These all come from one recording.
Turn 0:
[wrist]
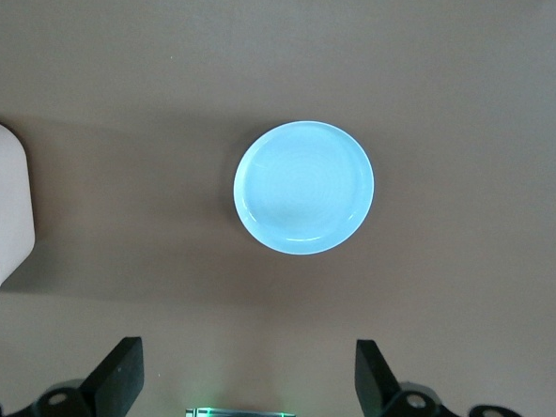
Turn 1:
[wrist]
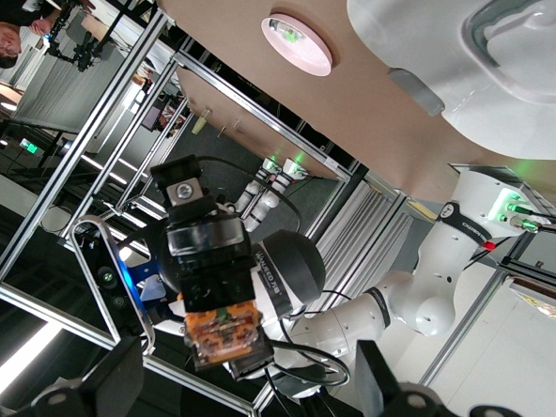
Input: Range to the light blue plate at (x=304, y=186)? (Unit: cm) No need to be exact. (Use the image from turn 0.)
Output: The camera is 49 cm from the light blue plate at (x=304, y=186).
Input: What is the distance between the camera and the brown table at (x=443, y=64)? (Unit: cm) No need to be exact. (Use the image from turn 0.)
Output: 45 cm from the camera.
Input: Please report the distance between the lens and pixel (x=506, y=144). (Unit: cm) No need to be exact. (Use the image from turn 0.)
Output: Maybe 49 cm.
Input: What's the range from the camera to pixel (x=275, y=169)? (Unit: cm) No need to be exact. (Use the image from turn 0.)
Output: That's 48 cm.
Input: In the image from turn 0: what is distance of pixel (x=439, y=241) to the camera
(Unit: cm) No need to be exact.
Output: Maybe 54 cm.
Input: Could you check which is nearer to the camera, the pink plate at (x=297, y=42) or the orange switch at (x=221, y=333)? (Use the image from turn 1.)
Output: The orange switch, it seems.
